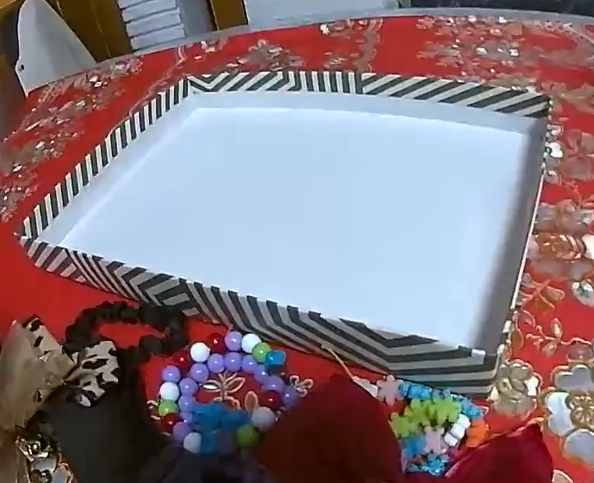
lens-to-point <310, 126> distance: 38 cm
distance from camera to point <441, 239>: 26 cm
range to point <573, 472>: 15 cm
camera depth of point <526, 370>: 19 cm
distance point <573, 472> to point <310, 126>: 31 cm
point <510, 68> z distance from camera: 42 cm
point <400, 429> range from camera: 18 cm
